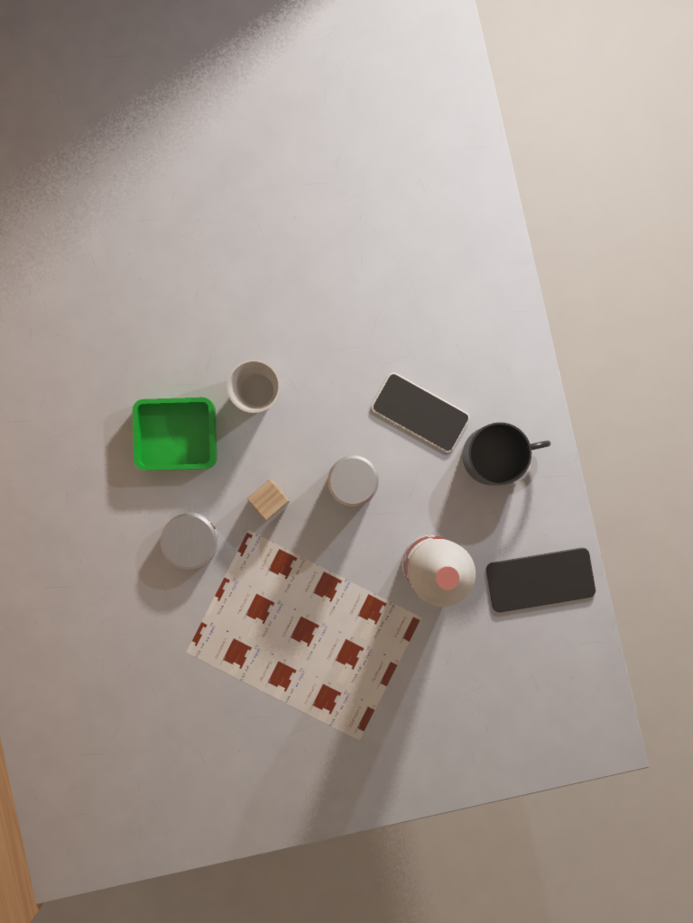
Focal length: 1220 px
- Taking depth into account, what's the distance between the bottle at (438,570) and the tray at (174,434)?
Options: 2.12 m | 1.06 m | 0.52 m | 4.28 m
- 0.52 m
- Can you measure the spot at (186,921) to the block at (268,499)?
Options: 1.12 m | 1.74 m | 0.73 m | 0.47 m
- 1.12 m
- Which is farther away in this picture, the bottle at (438,570) or the spot at (186,921)?
Options: the bottle at (438,570) | the spot at (186,921)
- the spot at (186,921)
- distance from camera to the block at (268,499)?
Options: 1.83 m | 2.86 m
- 1.83 m
- What's the z-distance of the tray at (174,434) from the camera?
Options: 4.62 m | 1.19 m | 2.94 m | 1.87 m
- 1.87 m
- Any idea how far the spot at (623,379) is from the spot at (343,491)?
Options: 0.48 m | 0.97 m
- 0.97 m
- I want to know how far the spot at (522,465) is from the camera.
Options: 3.88 m | 1.83 m
- 1.83 m
